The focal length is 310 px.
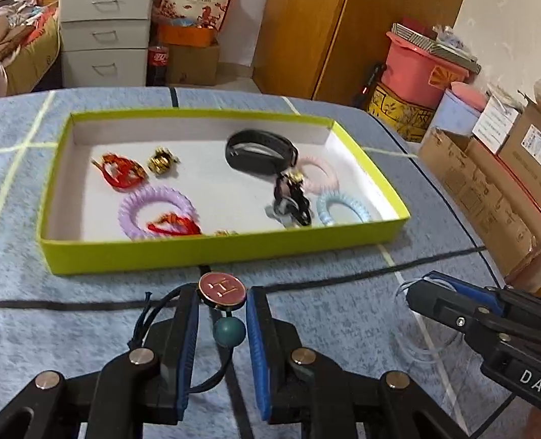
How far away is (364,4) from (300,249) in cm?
103.5

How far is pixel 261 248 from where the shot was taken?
202 millimetres

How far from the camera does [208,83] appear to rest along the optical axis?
154.0cm

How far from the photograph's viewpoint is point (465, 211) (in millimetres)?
648

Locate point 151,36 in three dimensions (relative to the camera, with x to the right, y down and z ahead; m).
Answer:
(-0.520, -0.858, 1.187)

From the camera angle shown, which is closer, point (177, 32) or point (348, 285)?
point (348, 285)

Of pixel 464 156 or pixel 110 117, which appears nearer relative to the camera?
pixel 110 117

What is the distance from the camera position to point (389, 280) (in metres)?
0.236

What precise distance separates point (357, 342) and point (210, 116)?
0.232 meters

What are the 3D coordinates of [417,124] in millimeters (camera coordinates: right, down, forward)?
(570, -352, 1050)

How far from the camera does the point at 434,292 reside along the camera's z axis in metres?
0.153

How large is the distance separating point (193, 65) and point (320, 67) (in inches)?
28.75

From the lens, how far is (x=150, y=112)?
0.836ft

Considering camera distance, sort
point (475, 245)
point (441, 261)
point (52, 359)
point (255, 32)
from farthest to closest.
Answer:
point (255, 32)
point (475, 245)
point (441, 261)
point (52, 359)

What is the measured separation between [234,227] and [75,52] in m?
1.256

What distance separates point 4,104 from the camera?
0.825 ft

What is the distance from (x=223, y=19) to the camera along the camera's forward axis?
52.72 inches
